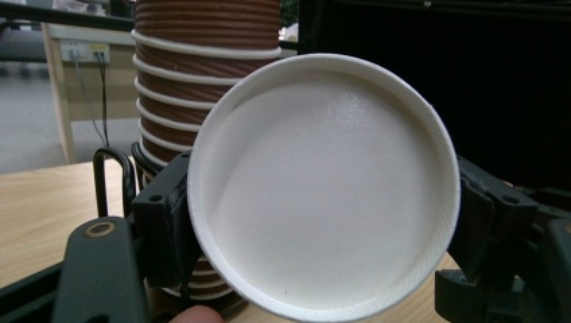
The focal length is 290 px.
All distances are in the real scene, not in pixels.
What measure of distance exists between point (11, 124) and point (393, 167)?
252.6 centimetres

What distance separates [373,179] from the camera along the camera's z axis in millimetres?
87

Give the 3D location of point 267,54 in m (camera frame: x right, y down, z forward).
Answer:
(-0.010, -0.060, 0.163)

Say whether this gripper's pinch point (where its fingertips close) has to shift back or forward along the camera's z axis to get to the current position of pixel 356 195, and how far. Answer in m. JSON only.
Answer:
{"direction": "back", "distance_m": 0.027}

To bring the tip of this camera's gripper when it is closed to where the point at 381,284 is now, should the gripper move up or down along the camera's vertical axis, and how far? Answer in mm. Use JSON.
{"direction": "down", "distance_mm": 26}

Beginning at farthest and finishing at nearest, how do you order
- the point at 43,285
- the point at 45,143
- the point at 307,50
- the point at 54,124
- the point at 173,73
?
the point at 54,124, the point at 45,143, the point at 307,50, the point at 173,73, the point at 43,285

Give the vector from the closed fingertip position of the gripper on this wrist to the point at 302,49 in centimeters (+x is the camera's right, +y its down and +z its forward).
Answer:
(8.3, -63.1, 149.9)

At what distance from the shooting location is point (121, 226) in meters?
0.071

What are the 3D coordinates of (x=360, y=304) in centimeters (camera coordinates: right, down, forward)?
(2.0, 3.8, 7.7)

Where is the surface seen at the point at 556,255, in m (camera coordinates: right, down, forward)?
(0.054, 0.019, 0.058)

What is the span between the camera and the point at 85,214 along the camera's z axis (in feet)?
1.037

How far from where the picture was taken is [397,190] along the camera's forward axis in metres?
0.086

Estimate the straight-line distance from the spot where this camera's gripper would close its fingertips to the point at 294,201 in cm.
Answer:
2.7

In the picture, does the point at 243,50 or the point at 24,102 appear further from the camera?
the point at 24,102

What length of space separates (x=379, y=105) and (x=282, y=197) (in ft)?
0.132

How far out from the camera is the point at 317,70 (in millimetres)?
86

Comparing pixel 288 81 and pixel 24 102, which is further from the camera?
pixel 24 102

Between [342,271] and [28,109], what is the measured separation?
110.15 inches

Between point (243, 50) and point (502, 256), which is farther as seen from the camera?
point (243, 50)

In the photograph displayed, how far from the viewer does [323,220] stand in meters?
0.087

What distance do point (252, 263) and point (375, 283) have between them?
1.36 inches

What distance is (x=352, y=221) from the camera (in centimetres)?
8.6

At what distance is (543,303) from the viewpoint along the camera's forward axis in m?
0.064

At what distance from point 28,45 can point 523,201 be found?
131.28 inches

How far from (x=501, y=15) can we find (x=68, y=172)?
1179 mm

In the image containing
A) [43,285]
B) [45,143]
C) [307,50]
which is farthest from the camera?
[45,143]

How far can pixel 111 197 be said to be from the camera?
1.149ft
